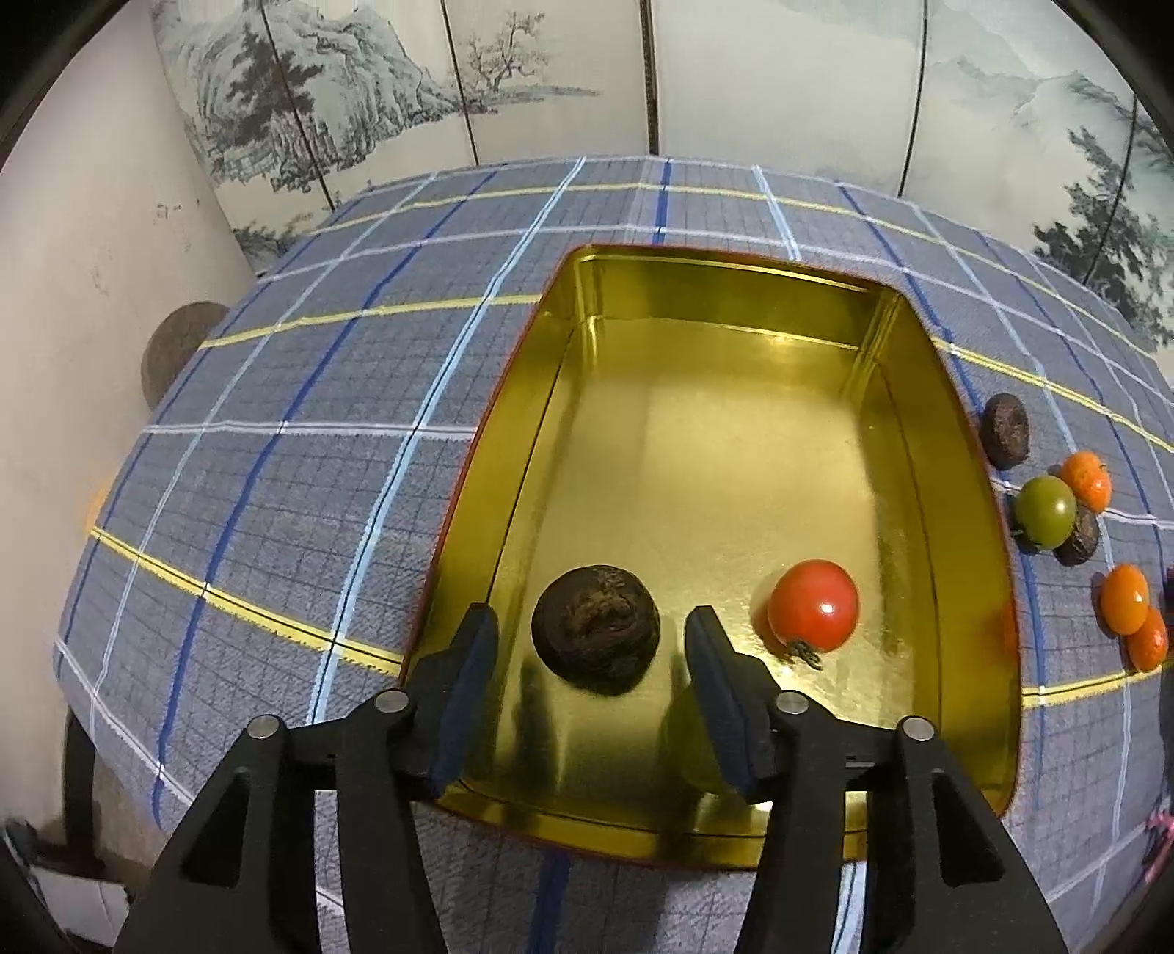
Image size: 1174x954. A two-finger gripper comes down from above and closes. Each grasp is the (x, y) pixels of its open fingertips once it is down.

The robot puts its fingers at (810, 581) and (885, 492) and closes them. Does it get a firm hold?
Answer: No

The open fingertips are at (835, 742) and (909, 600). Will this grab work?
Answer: No

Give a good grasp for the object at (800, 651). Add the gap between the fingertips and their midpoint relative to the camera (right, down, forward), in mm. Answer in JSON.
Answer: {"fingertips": [[756, 562], [849, 676]], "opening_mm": 54, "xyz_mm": [74, 42, 138]}

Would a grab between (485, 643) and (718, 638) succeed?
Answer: No

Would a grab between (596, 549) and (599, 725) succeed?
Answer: Yes

